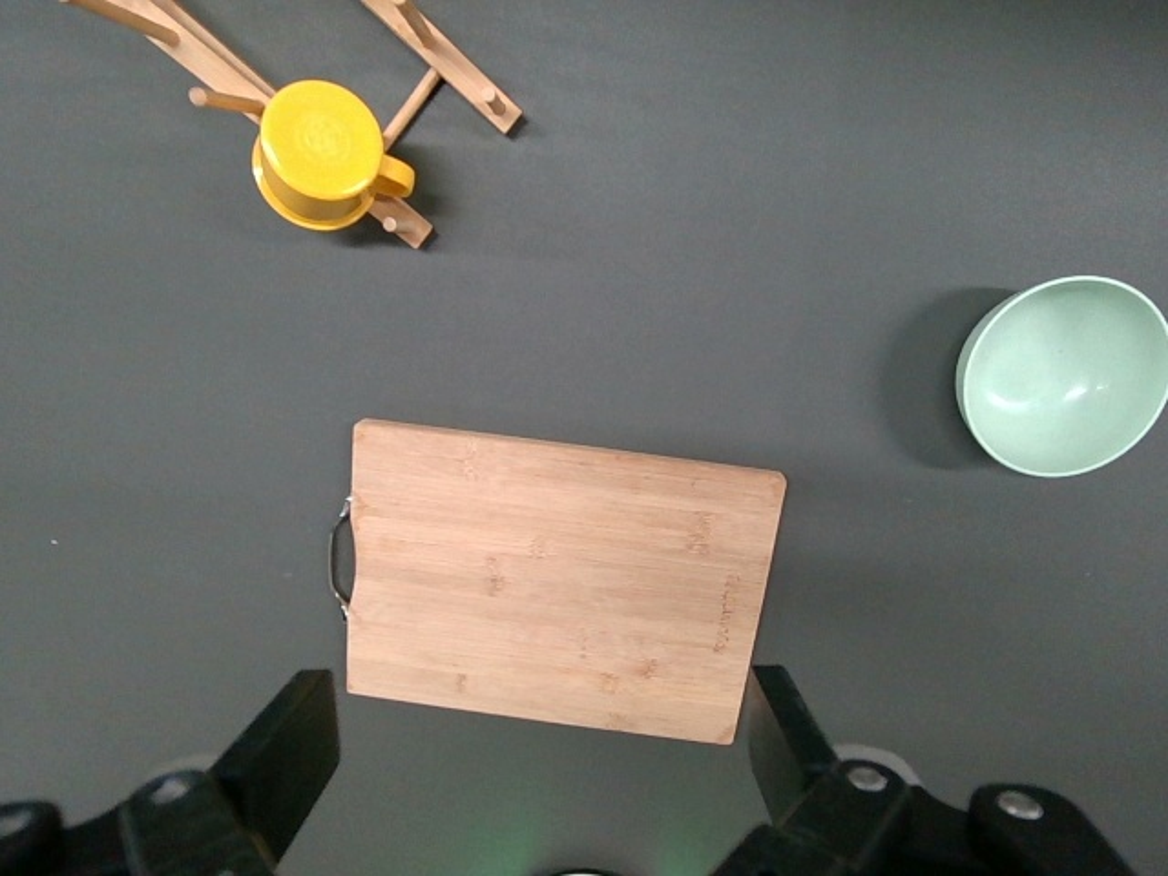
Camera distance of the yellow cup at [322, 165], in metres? About 0.402 m from the camera.
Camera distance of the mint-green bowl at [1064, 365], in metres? About 0.506 m from the camera.
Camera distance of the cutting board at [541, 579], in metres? About 0.564 m from the camera.
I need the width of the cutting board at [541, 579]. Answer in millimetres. 326 mm
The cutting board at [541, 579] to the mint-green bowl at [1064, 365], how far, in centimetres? Straight line: 41.9 cm.
